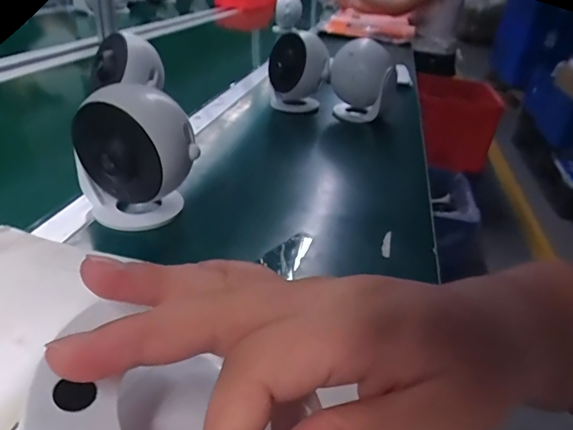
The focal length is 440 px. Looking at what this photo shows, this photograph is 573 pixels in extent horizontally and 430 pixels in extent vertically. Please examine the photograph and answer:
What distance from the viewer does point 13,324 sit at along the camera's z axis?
321 millimetres

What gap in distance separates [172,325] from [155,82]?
59.4 cm

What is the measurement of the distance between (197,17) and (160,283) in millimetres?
1937

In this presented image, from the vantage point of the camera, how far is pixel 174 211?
0.46 meters

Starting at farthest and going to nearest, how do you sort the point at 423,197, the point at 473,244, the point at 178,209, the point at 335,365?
the point at 473,244, the point at 423,197, the point at 178,209, the point at 335,365

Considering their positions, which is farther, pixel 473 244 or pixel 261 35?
pixel 261 35

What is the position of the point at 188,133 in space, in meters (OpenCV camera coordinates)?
(-0.095, -0.078, 0.420)

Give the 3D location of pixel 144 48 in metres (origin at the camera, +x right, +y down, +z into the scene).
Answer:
(-0.204, -0.239, 0.626)

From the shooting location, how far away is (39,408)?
0.11 meters

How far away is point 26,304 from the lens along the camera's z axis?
0.34m

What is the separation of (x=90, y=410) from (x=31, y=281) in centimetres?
28.3

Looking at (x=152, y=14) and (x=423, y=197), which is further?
(x=152, y=14)

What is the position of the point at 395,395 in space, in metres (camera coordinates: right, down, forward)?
(0.031, 0.051, 0.124)

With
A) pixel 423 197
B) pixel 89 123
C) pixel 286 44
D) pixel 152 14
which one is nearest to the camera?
pixel 89 123

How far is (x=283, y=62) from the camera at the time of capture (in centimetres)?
74.4

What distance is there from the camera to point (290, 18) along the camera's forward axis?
145.2 cm

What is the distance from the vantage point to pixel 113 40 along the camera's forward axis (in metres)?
0.64

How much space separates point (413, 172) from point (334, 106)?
0.24 m

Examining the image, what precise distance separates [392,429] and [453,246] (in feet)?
4.93

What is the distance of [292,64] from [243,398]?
70.2 centimetres

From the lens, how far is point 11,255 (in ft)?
1.21

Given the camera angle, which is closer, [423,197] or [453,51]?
[423,197]

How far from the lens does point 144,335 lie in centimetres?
11.5
